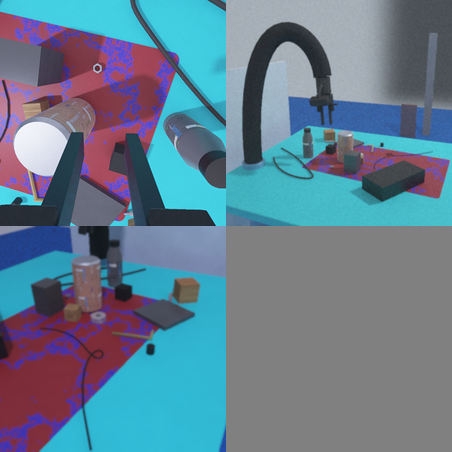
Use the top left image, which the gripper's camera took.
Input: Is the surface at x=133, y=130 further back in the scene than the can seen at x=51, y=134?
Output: yep
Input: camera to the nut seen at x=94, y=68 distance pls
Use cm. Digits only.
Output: 24
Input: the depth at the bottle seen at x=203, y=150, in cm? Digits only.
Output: 16
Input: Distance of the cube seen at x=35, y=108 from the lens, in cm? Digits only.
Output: 24
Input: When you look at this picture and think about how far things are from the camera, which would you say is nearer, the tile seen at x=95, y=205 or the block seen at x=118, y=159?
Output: block
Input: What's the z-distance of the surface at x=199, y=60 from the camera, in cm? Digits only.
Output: 24
